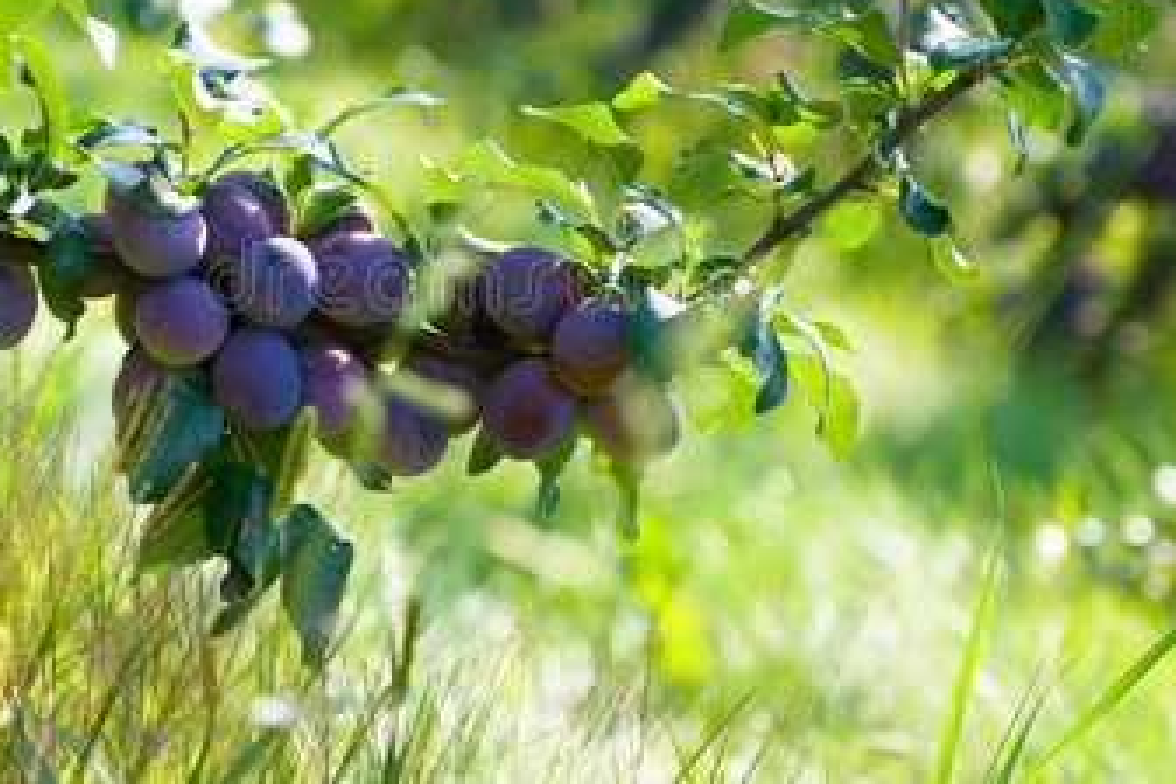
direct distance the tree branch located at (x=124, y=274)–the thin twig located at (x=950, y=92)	35.4 cm
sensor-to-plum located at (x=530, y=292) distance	107.0 cm
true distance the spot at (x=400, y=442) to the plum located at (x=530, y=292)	8.2 cm
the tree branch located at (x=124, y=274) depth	105.4 cm
